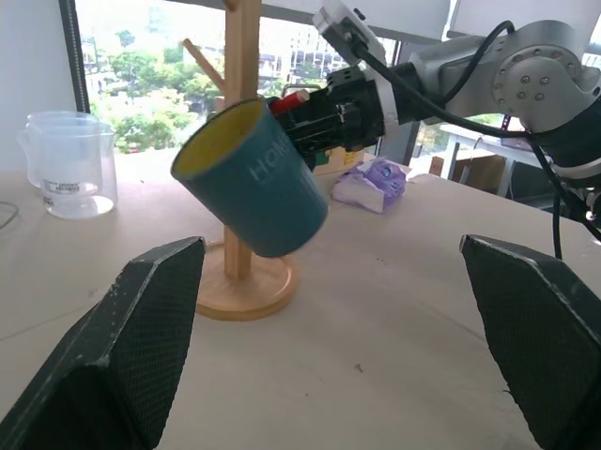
| distance from point (423,383) to point (544,431) (centimeters) | 23.6 |
| range to point (544,431) (centimeters) | 6.6 |
| more distant: point (342,378) or point (130,292) | point (342,378) |
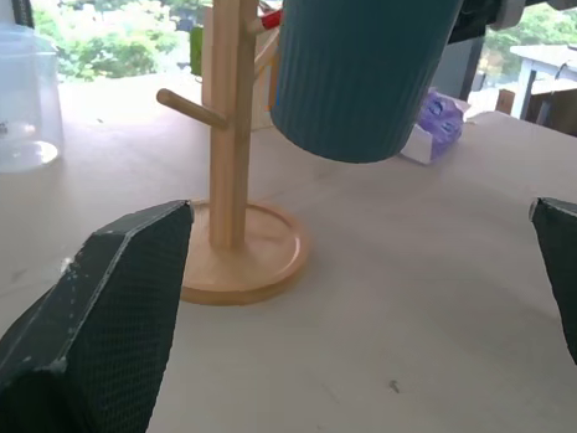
| distance from point (32,273) to point (415,375) (centimeters) | 24.8 |
| range to point (319,227) (centimeters) | 41.1 |
| more distant: point (27,220) or point (415,375) | point (27,220) |
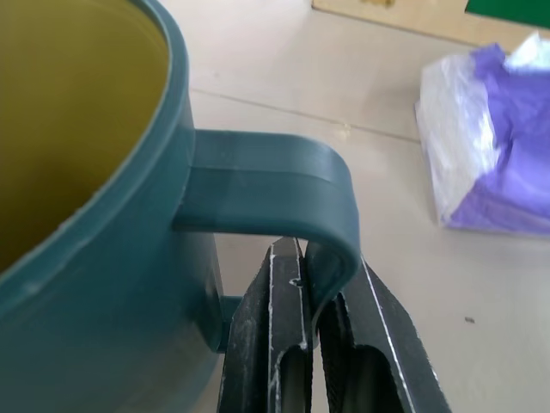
| distance from point (316,296) to point (510,108) (centimeters) | 13.9 |
| range to point (244,117) (centimeters) | 19.6 |
| more distant: point (316,296) or point (484,194) | point (484,194) |
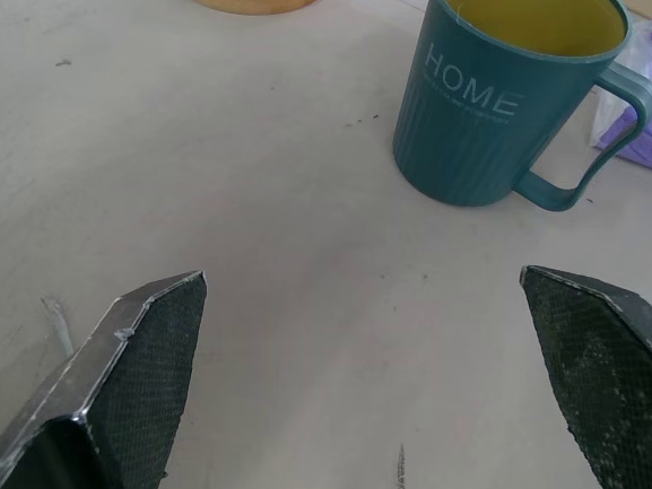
| distance from point (232,155) to point (31,317) (centimeters) | 11.6 |
| range to point (31,317) (centimeters) | 17.3 |
| more distant: point (231,176) or point (112,28) | point (112,28) |
